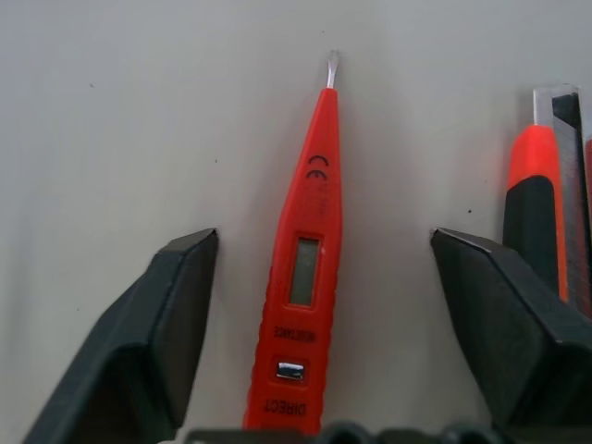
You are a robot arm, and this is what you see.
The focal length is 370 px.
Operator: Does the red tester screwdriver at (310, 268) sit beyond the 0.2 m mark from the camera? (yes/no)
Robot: no
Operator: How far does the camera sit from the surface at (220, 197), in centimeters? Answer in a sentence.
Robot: The surface at (220, 197) appears at a camera distance of 10.7 cm.
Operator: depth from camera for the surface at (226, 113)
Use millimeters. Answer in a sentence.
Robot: In camera coordinates, the surface at (226, 113) has a depth of 116 mm.
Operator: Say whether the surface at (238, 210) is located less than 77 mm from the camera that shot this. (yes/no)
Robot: no
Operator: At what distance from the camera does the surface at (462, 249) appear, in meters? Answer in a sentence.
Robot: From the viewpoint of this photo, the surface at (462, 249) is 0.086 m away.
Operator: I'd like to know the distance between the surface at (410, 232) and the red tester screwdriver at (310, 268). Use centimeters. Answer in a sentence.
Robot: The estimated distance from the red tester screwdriver at (310, 268) to the surface at (410, 232) is 3.1 cm.
